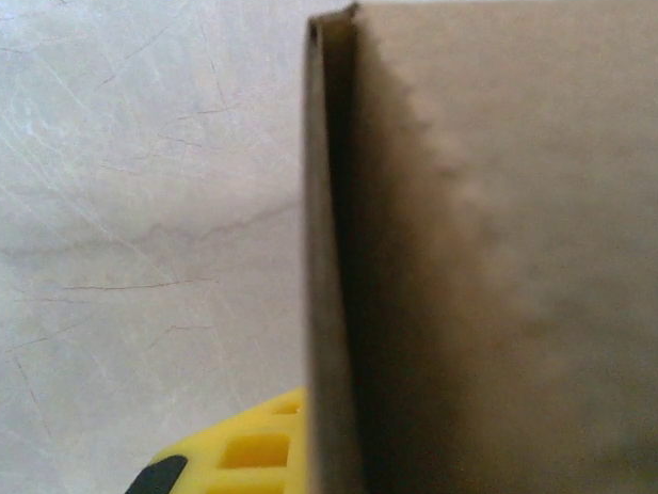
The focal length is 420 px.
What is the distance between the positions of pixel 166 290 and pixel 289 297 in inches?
1.69

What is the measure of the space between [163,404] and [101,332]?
31 millimetres

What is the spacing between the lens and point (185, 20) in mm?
132

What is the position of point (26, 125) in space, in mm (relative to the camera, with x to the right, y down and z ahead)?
(-83, -33, 113)

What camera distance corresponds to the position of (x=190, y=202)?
0.135m

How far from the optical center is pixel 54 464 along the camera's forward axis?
118 mm

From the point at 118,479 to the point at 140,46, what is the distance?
13.3 cm

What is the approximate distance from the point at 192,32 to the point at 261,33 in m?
0.024

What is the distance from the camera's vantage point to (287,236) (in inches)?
5.98

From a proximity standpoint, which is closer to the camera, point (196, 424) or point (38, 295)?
point (38, 295)

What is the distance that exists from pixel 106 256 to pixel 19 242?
2.2 centimetres

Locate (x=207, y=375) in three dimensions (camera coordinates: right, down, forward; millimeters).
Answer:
(-41, 43, 139)

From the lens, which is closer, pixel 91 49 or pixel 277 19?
pixel 91 49

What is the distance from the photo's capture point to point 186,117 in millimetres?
133

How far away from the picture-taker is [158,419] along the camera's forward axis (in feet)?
0.432

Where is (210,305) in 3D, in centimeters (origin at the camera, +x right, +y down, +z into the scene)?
(-3.9, 2.0, 13.9)

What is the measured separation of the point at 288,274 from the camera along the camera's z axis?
0.500 ft

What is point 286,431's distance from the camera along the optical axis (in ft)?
0.230

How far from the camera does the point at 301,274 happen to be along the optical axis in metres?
0.149

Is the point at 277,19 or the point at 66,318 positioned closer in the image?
the point at 66,318

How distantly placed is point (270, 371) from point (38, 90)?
11.2 cm
